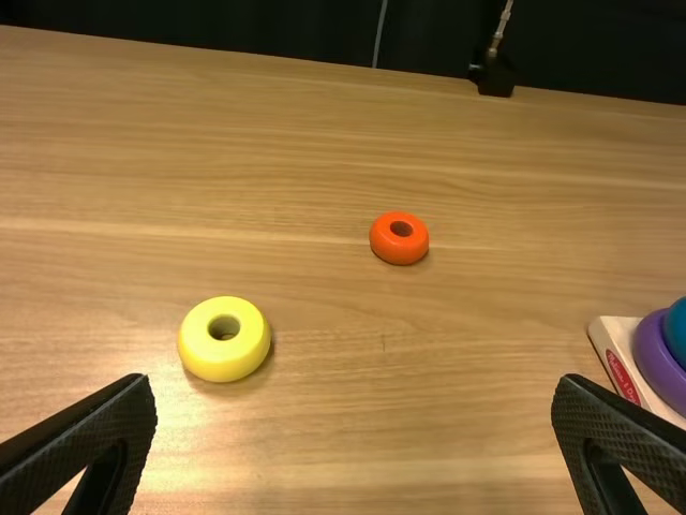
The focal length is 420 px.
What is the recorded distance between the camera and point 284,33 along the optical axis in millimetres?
596

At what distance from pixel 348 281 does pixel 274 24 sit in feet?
1.542

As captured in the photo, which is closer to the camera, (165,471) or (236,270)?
(165,471)

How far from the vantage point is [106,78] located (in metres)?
0.445

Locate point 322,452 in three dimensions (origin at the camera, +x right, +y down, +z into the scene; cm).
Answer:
(-1.2, 9.6, 20.3)

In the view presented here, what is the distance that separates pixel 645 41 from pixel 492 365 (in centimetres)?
68.7

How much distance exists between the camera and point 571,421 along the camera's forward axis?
75 mm

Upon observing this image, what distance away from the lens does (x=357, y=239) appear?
31.7 cm

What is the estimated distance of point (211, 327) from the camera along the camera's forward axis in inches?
8.79

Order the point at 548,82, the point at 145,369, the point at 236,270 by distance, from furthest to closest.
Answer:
the point at 548,82 > the point at 236,270 > the point at 145,369

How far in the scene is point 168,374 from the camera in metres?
0.220

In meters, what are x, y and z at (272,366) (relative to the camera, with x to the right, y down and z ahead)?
(-0.041, 0.062, 0.232)

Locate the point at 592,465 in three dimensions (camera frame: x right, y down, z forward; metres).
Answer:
(0.041, 0.035, 0.069)

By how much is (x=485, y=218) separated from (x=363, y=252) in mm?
121

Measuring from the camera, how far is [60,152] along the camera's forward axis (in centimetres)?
34.3

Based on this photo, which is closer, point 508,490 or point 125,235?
point 508,490

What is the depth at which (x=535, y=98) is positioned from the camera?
57.7 cm

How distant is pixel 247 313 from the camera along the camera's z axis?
0.230 meters

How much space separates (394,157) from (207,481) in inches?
12.53

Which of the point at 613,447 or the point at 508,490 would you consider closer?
the point at 613,447

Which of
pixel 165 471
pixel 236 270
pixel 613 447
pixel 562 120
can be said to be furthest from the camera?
pixel 562 120

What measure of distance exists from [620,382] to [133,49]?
23.39 inches

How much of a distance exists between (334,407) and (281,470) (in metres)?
0.041
